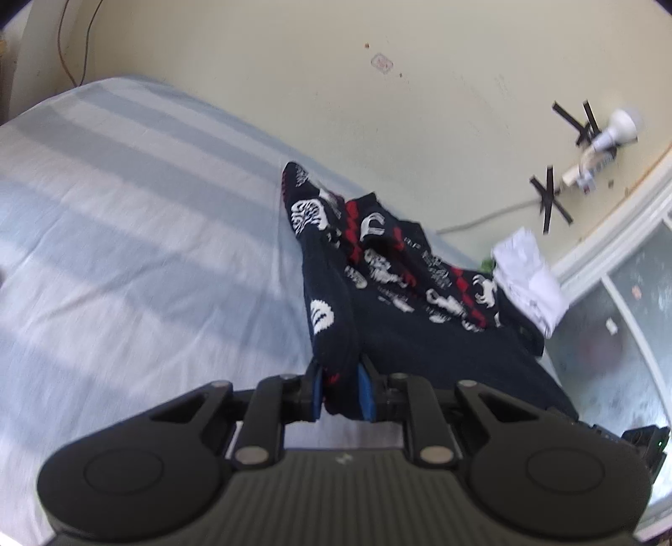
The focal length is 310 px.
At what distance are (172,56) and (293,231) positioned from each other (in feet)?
1.321

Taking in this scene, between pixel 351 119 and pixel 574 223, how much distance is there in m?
0.665

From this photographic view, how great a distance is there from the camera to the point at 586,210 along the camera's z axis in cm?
65.0

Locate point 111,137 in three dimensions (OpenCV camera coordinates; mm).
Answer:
(-233, -151, 222)

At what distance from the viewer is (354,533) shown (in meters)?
0.038

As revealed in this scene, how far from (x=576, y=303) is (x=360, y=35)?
2.656 feet

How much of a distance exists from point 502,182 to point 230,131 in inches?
21.56

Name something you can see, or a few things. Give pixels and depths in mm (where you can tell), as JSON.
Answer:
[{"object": "patterned garment", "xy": [399, 302]}, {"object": "striped bedsheet", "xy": [125, 251], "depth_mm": 178}, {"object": "wall", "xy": [294, 63], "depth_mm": 400}]

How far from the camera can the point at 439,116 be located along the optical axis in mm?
486

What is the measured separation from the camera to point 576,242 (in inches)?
28.74

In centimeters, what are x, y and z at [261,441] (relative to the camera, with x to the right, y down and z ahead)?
(-1.9, 3.5, 6.4)

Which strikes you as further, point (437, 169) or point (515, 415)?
point (437, 169)

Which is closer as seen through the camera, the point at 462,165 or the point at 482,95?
the point at 482,95

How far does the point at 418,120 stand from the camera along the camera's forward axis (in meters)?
0.492

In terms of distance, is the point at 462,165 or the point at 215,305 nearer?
the point at 215,305

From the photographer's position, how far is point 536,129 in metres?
0.501

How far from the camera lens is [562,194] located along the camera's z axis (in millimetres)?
617

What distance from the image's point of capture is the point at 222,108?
431 millimetres
